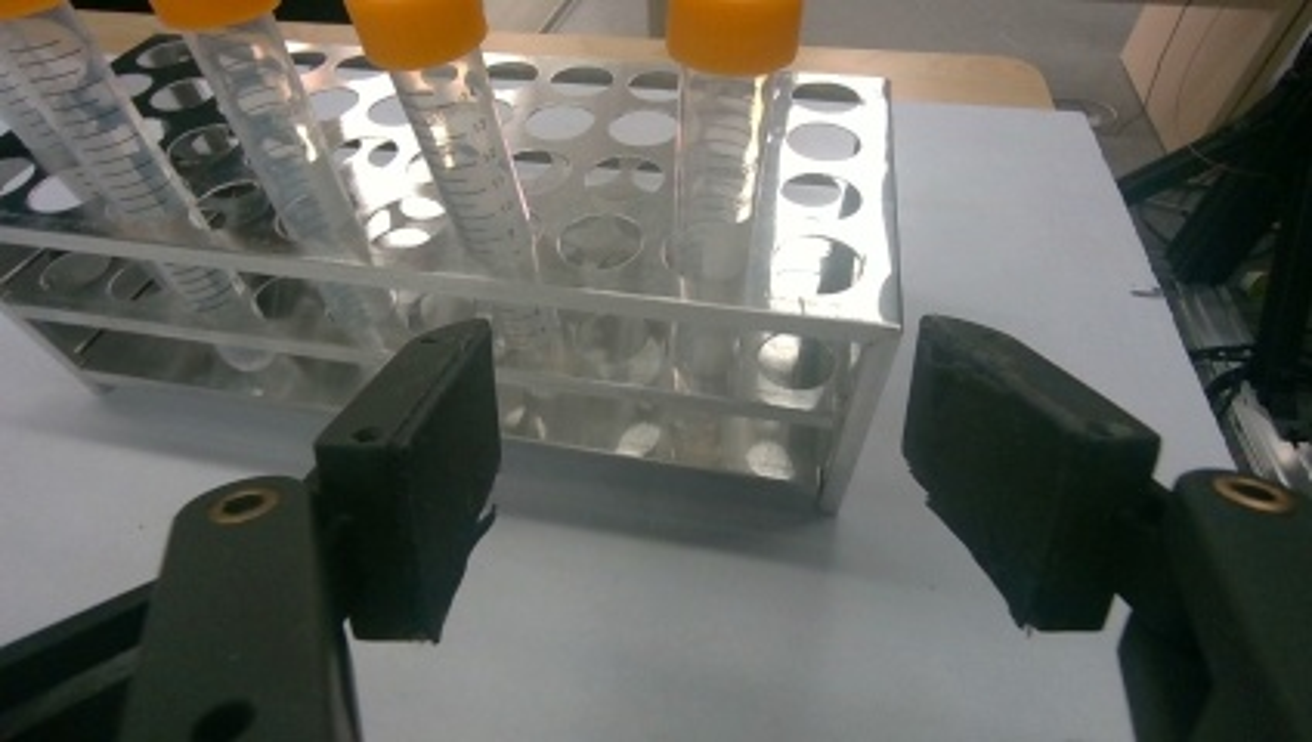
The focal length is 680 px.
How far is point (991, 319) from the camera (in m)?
0.233
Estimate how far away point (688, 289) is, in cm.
14.0
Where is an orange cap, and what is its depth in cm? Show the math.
Location: (416, 32)
Edge pixels: (360, 35), (484, 35)
Size in the image = 484 − 360 = 124 px
True size ≈ 1.9 cm
Depth = focal length × true size ÷ size in the image = 680 × 1.9 ÷ 124 = 10.4 cm
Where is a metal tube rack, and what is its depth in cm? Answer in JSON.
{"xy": [589, 109], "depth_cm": 18.6}
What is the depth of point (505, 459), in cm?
19.8
